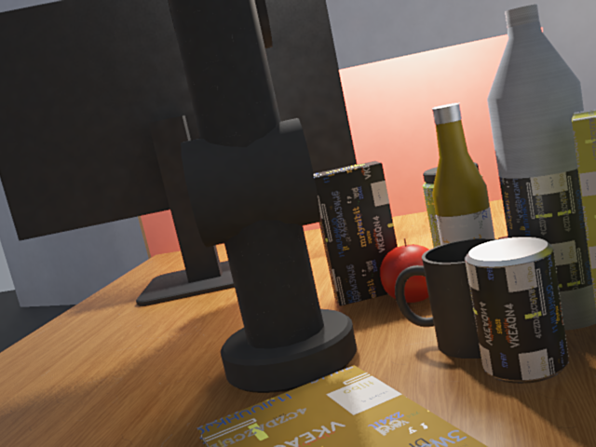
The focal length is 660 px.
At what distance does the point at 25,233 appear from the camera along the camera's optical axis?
112.4 centimetres

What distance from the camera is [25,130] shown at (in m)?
1.093

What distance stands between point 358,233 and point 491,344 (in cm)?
31.4

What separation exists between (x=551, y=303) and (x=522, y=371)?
62mm

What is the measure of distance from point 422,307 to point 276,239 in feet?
0.778

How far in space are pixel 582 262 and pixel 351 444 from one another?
0.962ft

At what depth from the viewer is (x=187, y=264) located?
3.636 feet

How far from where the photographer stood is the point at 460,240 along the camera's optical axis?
0.678m

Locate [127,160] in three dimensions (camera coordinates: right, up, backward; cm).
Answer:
(-28.0, 10.3, -110.3)

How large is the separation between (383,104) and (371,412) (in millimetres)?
859

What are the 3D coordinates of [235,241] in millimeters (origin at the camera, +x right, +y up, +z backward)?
(-61, -18, -650)

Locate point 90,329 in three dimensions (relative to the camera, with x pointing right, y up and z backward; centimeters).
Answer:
(-30.8, -15.8, -100.4)

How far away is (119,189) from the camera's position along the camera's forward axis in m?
1.111

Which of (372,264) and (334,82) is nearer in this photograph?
(372,264)

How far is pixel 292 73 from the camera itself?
1.079 m

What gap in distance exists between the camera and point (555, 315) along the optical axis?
54.2 cm

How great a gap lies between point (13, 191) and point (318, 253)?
51.7 cm

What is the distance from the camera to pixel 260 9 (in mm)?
829

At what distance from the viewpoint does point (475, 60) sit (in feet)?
4.076
